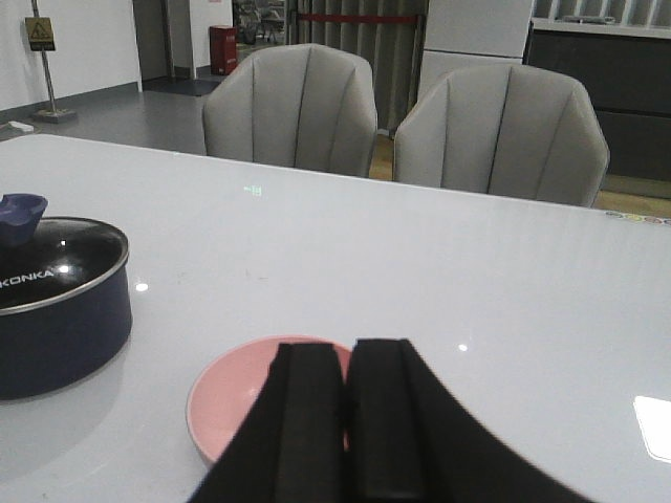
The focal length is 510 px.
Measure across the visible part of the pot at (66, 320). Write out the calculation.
Real span ≈ 15.2 cm
Edge pixels: (66, 217), (66, 385)
Span in pixels = 385 − 217 = 168 px
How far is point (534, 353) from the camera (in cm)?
50.8
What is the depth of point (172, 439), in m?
0.389
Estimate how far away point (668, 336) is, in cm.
54.6
